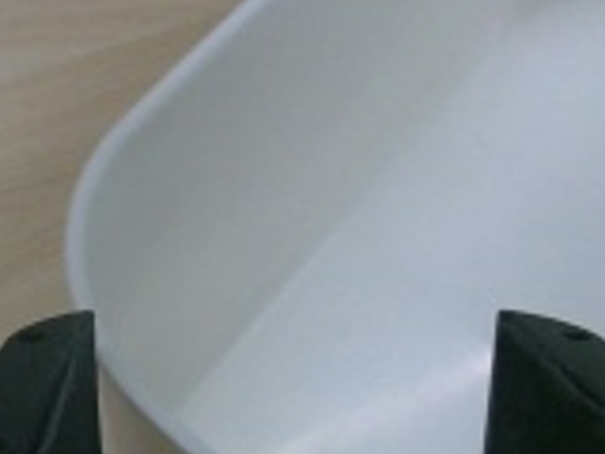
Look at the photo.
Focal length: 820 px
Input: What distance is the spot at pixel 599,35 from the camera at? Report lengths in centimeters. Return JSON.
Output: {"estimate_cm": 31.5}
Input: Which is more close to camera, the spot at pixel 531,331 or the spot at pixel 77,43? Return JSON.
Output: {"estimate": "spot at pixel 531,331"}
Input: Now determine: the spot at pixel 66,69 or the spot at pixel 54,384, which is farther from the camera? Return JSON.
Output: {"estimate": "spot at pixel 66,69"}
Input: Estimate the camera's range to the spot at pixel 289,198. Report lengths in centimeters. Return JSON.
Output: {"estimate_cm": 23.0}
Input: Kindly provide the distance between the spot at pixel 538,281 and the spot at pixel 54,384. Report lengths in centimeters. Return JSON.
Output: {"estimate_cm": 19.2}
Input: Measure the straight-line distance from the spot at pixel 531,331 to the spot at pixel 77,43. Report lengths in centimeters. Return JSON.
Output: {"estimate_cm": 21.3}
